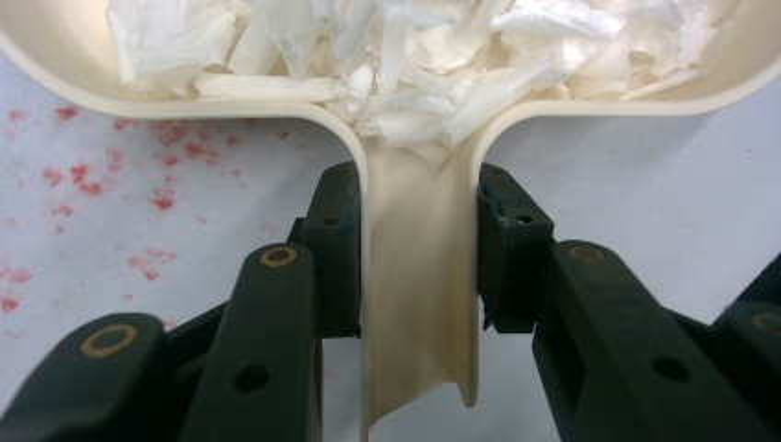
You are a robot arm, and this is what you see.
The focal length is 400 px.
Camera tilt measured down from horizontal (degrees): 76°
